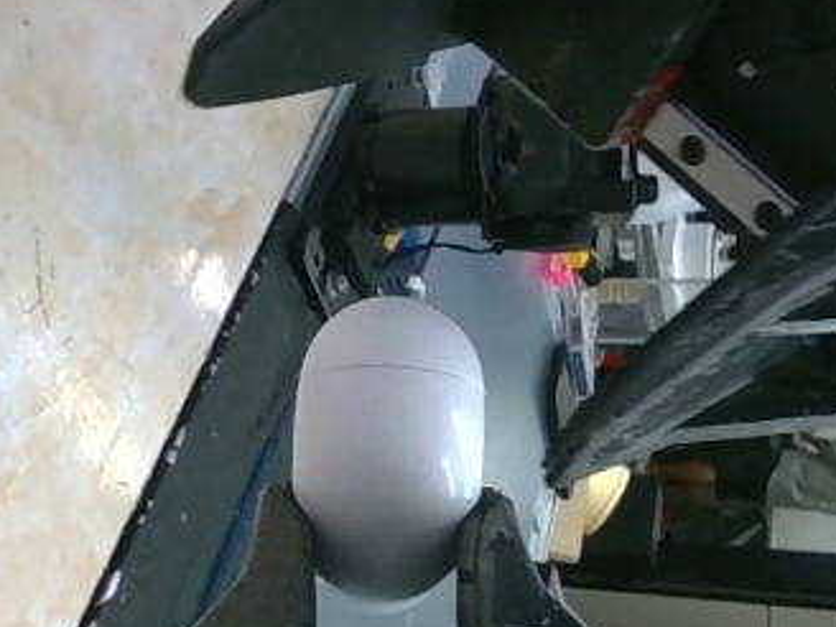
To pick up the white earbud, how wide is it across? 1 inch, roughly.
